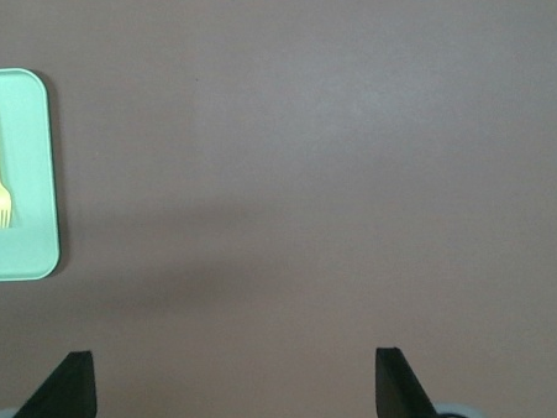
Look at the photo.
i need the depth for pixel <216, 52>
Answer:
57.5 cm
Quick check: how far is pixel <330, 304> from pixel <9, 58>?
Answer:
50.9 cm
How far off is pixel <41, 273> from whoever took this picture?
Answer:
61.0 cm
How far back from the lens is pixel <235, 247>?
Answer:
61.0 cm
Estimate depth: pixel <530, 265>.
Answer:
61.6 cm
